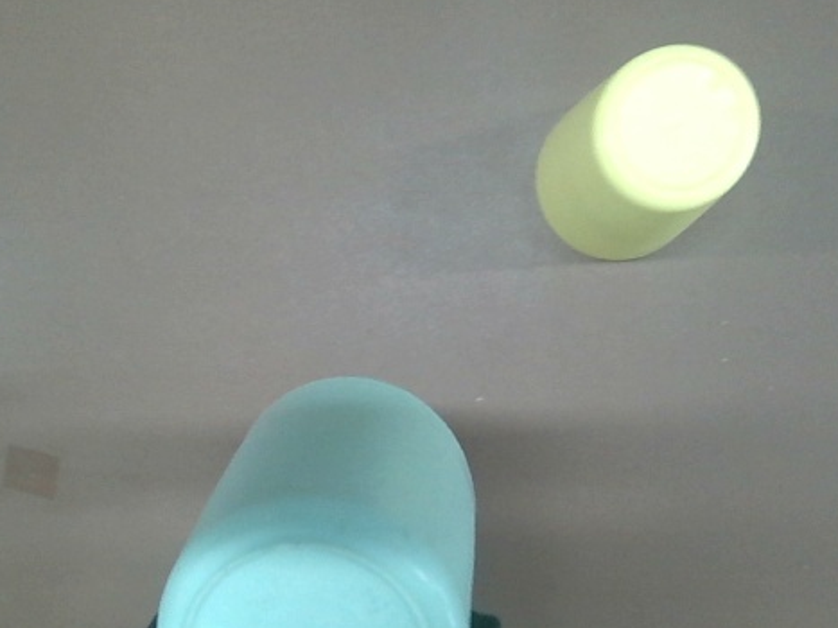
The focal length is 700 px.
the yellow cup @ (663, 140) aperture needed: 6 centimetres
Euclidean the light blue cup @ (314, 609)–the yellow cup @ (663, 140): 20 centimetres
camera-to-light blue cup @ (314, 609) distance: 12 centimetres
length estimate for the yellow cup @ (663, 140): 10 centimetres
